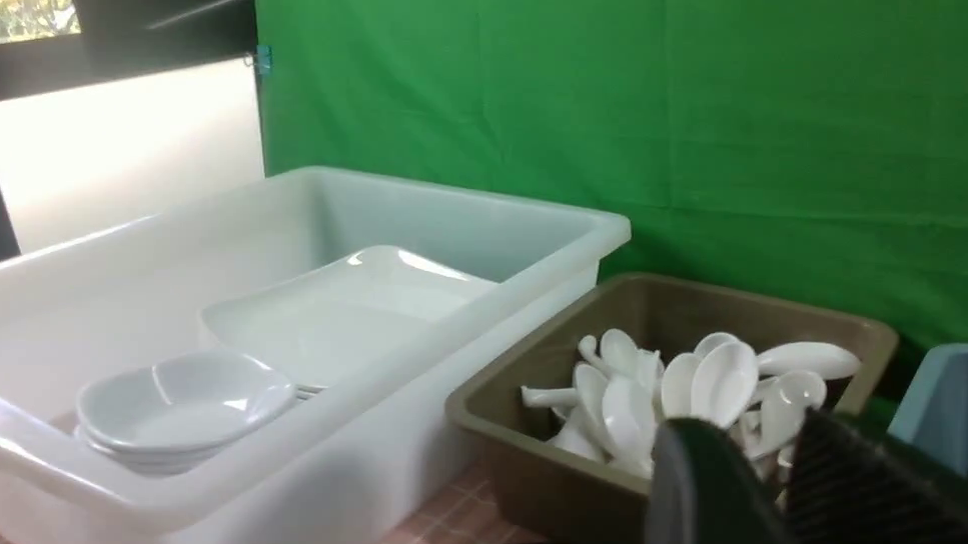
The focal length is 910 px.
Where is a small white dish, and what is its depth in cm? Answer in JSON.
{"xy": [190, 402], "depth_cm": 58.6}
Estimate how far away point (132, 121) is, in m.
2.178
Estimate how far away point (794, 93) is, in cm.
68.5
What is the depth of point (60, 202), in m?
2.054
